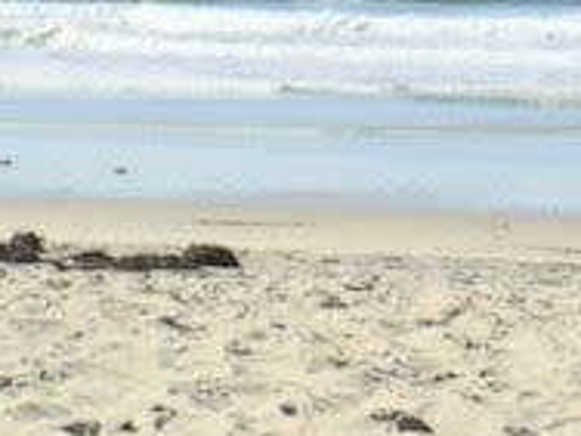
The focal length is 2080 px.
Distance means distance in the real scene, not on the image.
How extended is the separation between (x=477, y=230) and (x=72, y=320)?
4.29 meters

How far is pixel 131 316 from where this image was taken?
7.31 metres

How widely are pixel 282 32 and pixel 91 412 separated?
2229 cm

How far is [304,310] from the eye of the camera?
7.64 m

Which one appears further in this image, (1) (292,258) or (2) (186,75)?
(2) (186,75)

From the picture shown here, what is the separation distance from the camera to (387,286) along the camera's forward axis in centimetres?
846

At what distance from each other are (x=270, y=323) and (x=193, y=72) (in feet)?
48.5

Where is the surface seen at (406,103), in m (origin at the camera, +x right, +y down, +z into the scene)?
(1.01, -1.00, 18.47)

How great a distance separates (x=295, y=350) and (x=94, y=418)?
131cm

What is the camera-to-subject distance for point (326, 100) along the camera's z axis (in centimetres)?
1865

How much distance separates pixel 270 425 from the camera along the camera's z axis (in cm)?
561

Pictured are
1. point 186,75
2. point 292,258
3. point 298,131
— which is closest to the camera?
point 292,258

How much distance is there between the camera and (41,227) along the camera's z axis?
10.5 metres

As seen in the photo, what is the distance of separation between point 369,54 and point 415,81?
3.58 m

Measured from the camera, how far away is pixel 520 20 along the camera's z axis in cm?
2857

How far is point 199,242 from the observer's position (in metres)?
10.2

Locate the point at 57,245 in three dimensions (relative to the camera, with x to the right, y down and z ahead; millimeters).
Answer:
(-1064, 127, 9457)

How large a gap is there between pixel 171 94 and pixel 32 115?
2.76 metres

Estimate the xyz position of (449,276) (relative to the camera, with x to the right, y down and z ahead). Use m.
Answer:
(0.67, 0.25, 8.94)

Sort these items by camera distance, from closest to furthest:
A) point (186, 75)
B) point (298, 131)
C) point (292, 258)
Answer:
point (292, 258)
point (298, 131)
point (186, 75)

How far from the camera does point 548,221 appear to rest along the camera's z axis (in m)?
11.4

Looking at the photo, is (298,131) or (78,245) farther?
(298,131)
